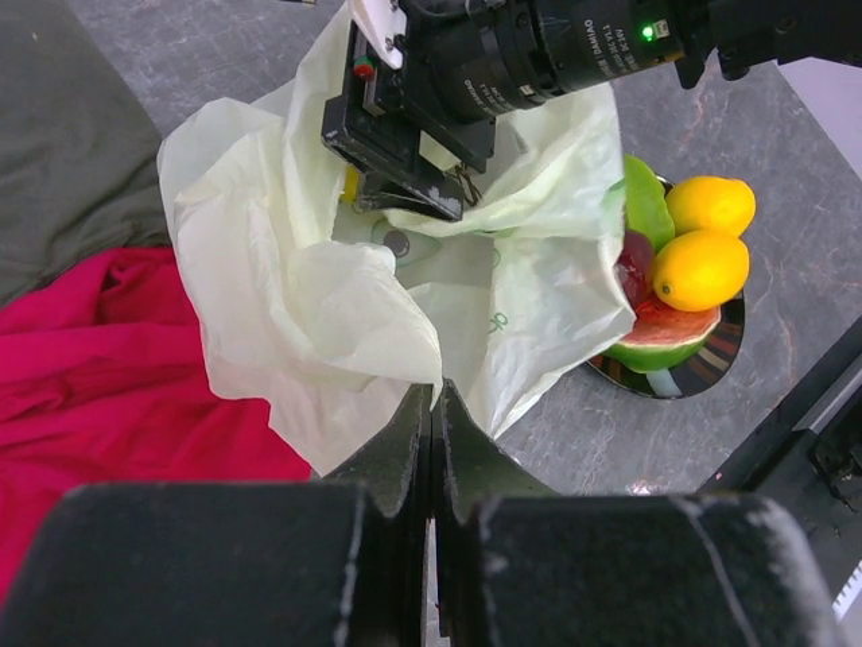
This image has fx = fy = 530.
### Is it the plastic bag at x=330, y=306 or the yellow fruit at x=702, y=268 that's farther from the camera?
yellow fruit

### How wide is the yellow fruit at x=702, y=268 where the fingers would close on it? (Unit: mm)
74

